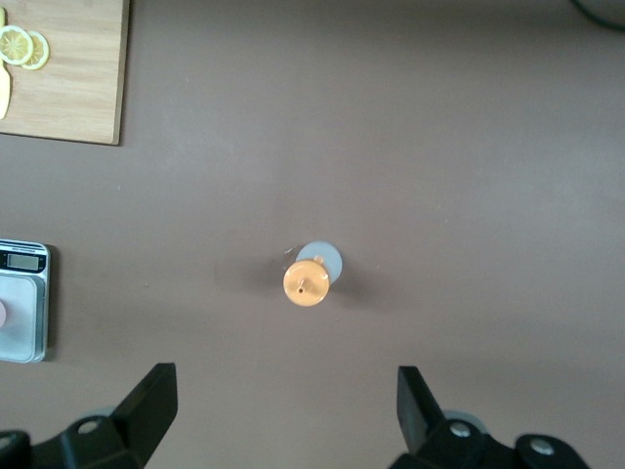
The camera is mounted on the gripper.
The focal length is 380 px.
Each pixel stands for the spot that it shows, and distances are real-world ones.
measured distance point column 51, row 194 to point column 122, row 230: 13.9 centimeters
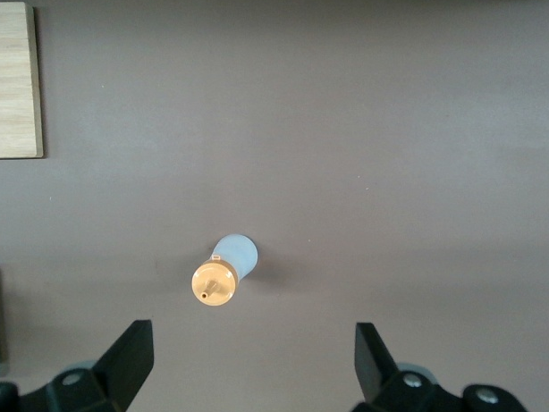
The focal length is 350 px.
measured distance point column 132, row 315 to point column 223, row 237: 20.8 centimeters
